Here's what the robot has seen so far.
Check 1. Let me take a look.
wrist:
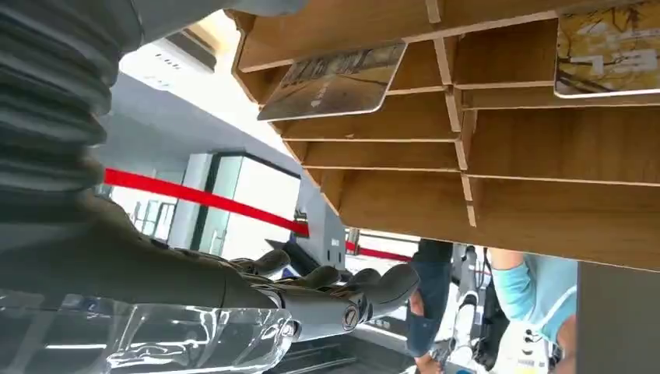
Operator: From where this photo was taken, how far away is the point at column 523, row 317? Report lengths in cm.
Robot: 79 cm.
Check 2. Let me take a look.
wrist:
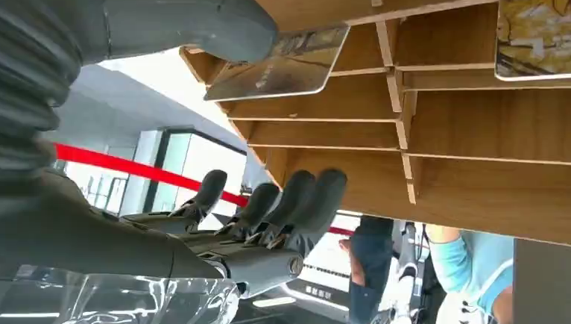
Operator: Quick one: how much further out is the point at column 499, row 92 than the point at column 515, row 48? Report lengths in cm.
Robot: 8 cm.
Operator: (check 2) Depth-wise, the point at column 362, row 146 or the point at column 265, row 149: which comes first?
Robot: The point at column 362, row 146.
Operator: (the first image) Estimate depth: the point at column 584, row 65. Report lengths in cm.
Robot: 9 cm.
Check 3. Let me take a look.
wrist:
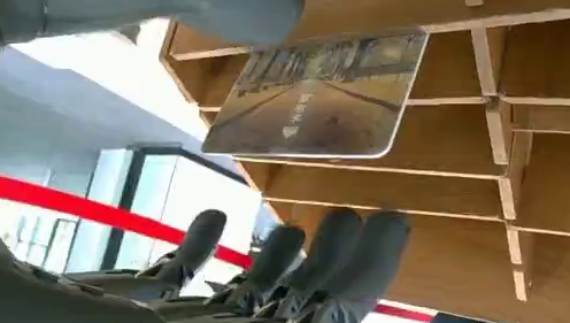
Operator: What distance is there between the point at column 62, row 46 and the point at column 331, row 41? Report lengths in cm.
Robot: 26 cm.
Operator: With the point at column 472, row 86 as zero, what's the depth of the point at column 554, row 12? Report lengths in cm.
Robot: -3 cm.
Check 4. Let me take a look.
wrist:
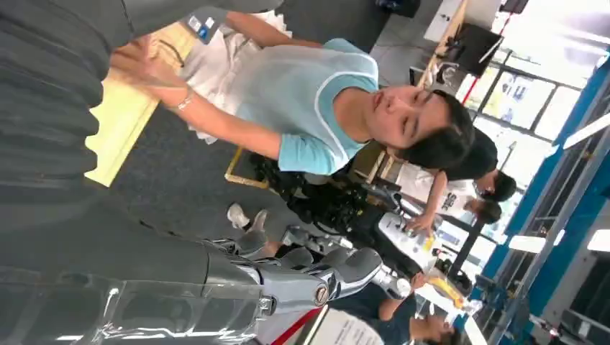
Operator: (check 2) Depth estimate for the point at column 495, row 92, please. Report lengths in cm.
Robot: 16 cm.
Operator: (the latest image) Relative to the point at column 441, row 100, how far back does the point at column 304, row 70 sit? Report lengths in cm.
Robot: 19 cm.
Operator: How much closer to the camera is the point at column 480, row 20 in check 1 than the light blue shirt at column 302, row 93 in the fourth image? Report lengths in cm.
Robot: 81 cm.
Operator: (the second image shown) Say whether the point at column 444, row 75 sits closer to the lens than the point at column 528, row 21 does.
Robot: No.
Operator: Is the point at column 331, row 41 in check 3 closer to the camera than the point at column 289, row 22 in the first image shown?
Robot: Yes.
